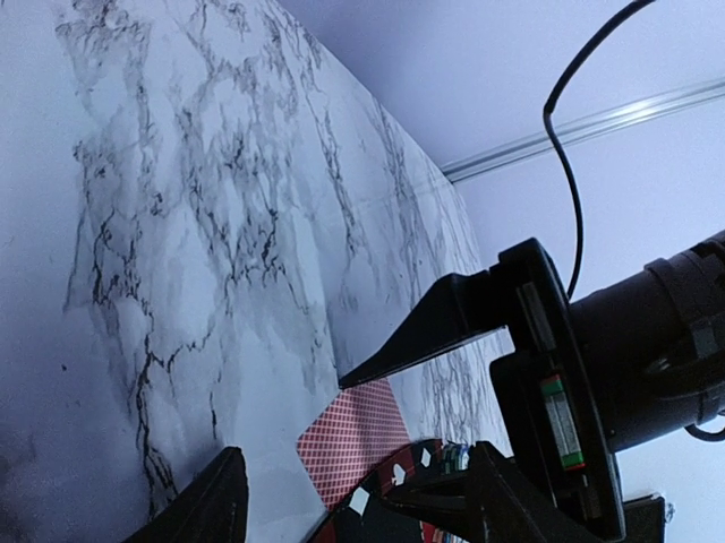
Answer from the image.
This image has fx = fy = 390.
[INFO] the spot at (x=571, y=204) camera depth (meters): 0.599
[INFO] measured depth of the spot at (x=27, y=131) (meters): 0.073
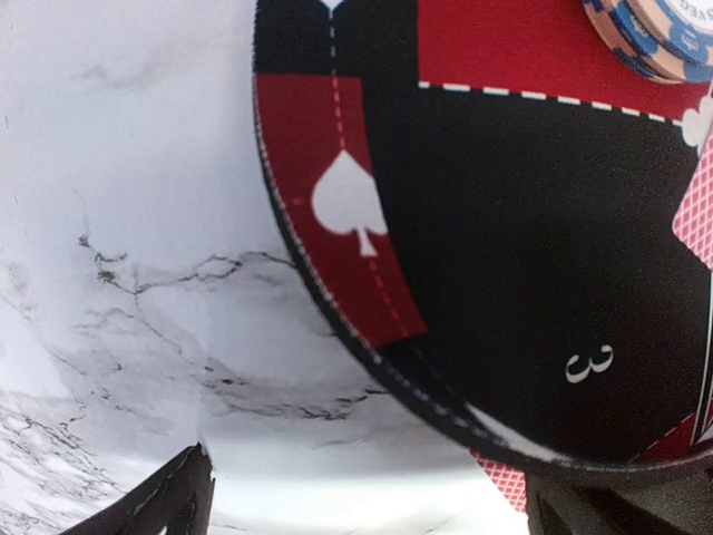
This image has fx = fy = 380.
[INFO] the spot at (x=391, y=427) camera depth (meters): 0.089
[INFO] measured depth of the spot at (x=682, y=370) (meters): 0.081
